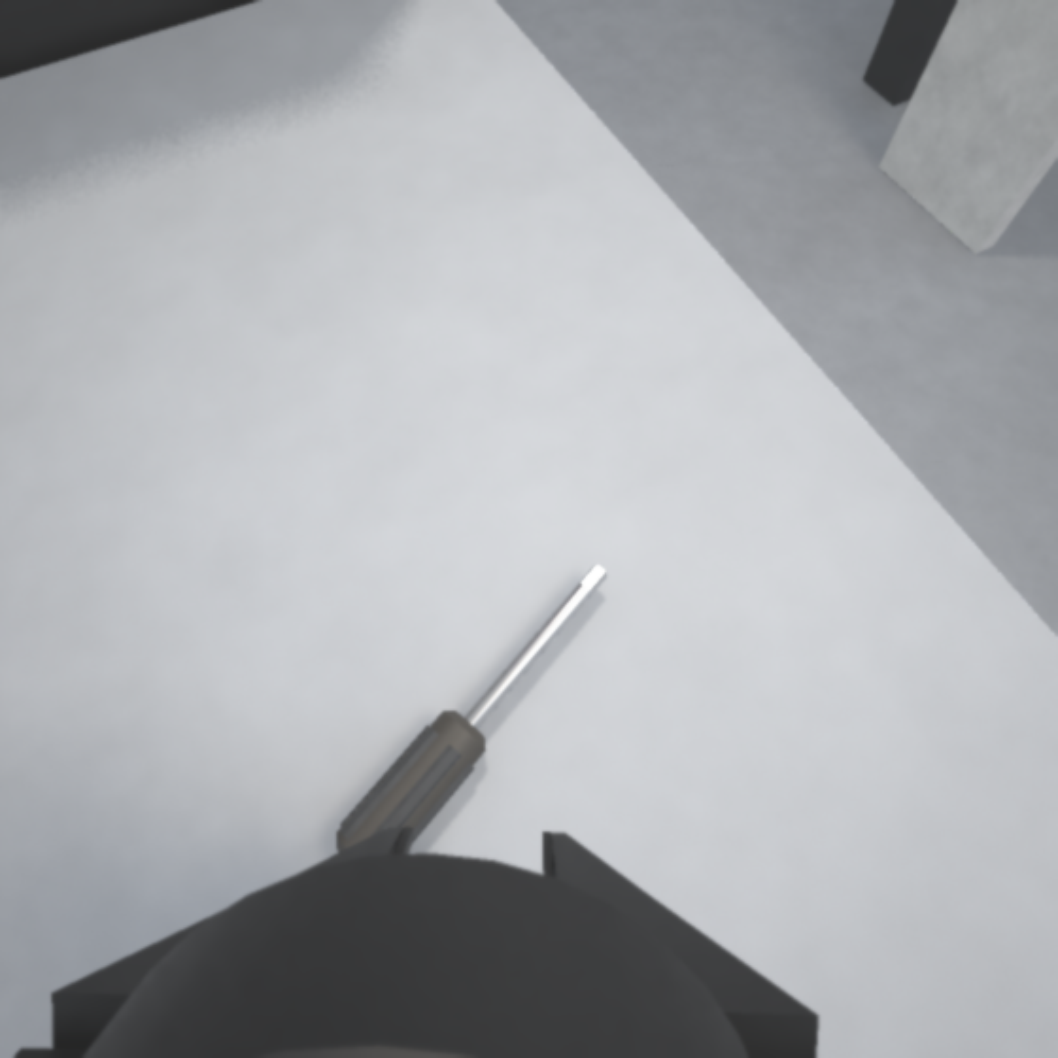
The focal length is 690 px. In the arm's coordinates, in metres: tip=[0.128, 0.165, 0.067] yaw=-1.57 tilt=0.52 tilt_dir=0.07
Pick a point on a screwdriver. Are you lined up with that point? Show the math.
Screwdriver: pixel (450, 743)
Spot straight below the gripper: (501, 843)
Gap right in the picture ≈ -0.017 m
Gap up in the picture ≈ 0.030 m
Picture right, in the arm's axes = (cos(yaw), sin(yaw)) = (cos(-1.57), sin(-1.57)) = (0.001, -1.000)
Picture up, in the arm's axes = (-sin(yaw), cos(yaw)) = (1.000, 0.001)
Move = gap right · picture right + gap up · picture up = -0.017 · (0.001, -1.000) + 0.030 · (1.000, 0.001) = (0.030, 0.017) m
Goal = tip + move = (0.128, 0.165) + (0.030, 0.017) = (0.158, 0.182) m
Distance to move = √(0.030² + 0.017²) = 0.034 m
Lined up (within 0.02 m)? 0.034 ≥ 0.02, so no
